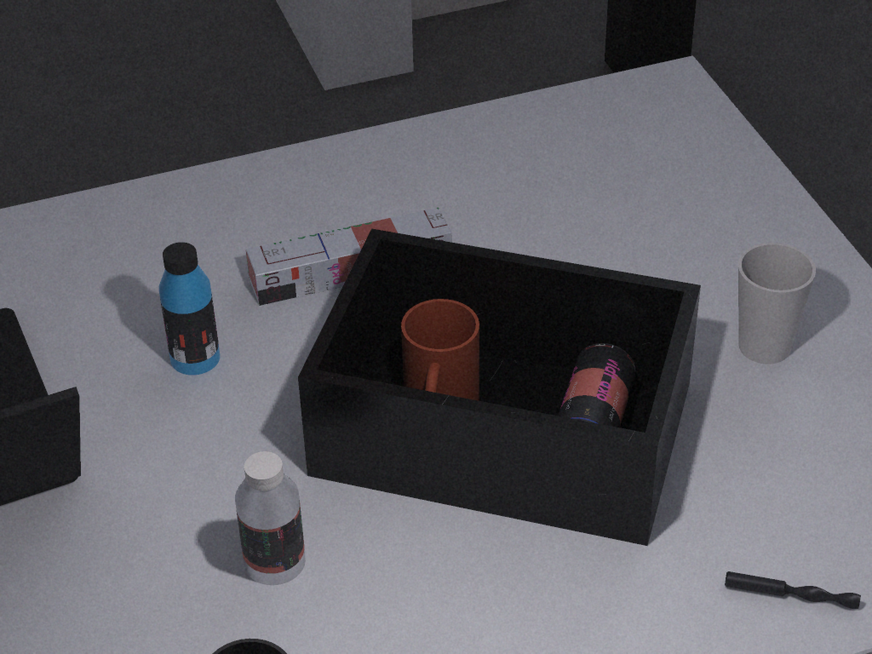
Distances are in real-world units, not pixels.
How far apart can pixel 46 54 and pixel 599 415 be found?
212.6cm

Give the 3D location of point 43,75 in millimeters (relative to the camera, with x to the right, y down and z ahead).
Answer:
(-734, -471, 3247)

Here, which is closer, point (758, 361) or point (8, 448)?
point (8, 448)

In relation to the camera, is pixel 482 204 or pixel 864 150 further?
pixel 864 150

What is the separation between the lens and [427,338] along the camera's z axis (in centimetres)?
155.4

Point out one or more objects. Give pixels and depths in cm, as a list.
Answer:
- box (327,255): 166.7 cm

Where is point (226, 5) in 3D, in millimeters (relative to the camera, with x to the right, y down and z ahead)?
(-412, -634, 3417)

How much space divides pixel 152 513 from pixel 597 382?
39.7cm

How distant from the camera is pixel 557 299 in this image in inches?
60.86

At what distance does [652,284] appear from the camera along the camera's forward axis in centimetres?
150.6

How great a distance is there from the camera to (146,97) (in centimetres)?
318.9

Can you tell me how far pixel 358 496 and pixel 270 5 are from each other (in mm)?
2091

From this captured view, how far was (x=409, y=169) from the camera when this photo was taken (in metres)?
1.830

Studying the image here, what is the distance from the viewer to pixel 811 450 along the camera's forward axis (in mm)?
1522

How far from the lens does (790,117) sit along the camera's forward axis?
3.111 meters

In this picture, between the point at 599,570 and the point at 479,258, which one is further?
the point at 479,258

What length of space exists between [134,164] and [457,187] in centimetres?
135.6

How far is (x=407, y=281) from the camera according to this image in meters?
1.583
